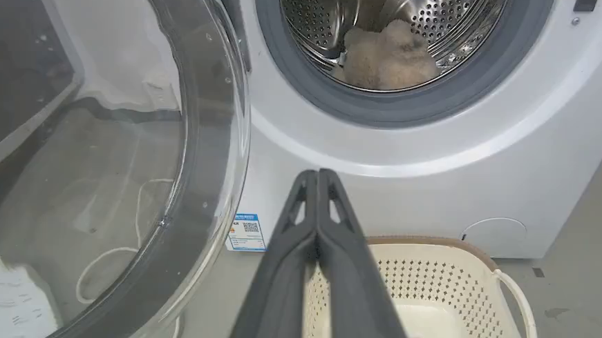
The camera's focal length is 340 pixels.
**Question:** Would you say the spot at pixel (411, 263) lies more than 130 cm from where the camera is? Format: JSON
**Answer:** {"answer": false}

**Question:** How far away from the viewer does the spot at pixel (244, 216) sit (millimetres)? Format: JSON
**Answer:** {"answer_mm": 618}

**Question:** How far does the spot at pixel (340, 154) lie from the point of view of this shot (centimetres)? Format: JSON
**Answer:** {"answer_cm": 52.4}

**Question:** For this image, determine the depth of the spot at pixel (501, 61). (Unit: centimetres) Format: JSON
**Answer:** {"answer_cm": 40.1}

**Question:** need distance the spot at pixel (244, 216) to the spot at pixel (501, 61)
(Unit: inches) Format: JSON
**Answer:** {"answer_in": 18.4}

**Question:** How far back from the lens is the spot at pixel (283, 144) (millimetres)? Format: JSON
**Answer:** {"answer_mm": 511}

